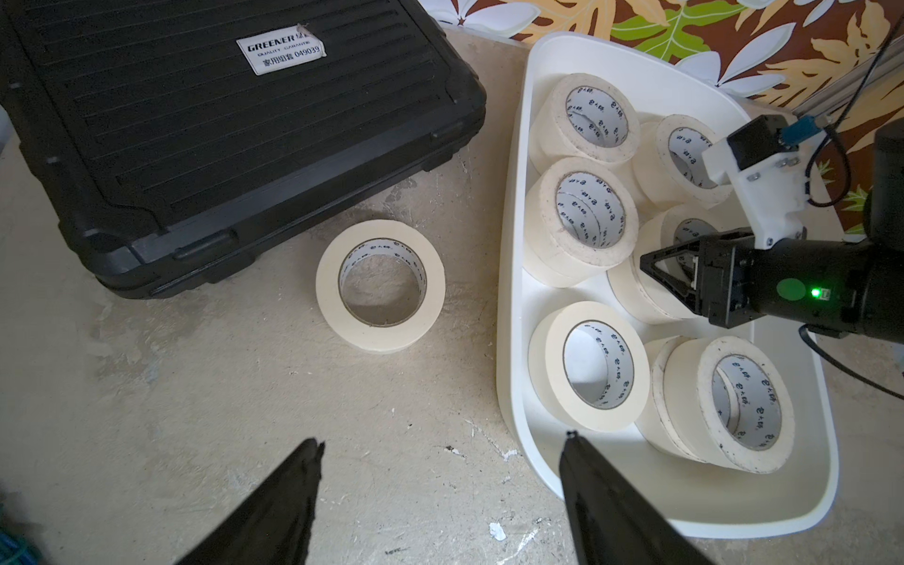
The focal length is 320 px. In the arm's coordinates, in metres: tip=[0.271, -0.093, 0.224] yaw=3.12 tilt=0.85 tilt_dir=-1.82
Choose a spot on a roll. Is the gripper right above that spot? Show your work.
Roll: at (378, 236)
Going straight down, the gripper lands at: (393, 420)
Gap right in the picture ≈ -0.025 m
Gap up in the picture ≈ 0.153 m
Picture right, in the arm's axes = (cos(yaw), sin(yaw)) = (cos(3.12), sin(3.12)) = (-1.000, 0.022)
Picture up, in the arm's axes = (-sin(yaw), cos(yaw)) = (-0.022, -1.000)
Move = gap right × picture right + gap up × picture up = -0.025 × (-1.000, 0.022) + 0.153 × (-0.022, -1.000) = (0.022, -0.154) m
New position = tip + move = (0.271, -0.093) + (0.022, -0.154) = (0.293, -0.247) m
Length of the move = √(0.022² + (-0.154)²) = 0.156 m
Lined up (within 0.02 m)? 0.156 ≥ 0.02, so no
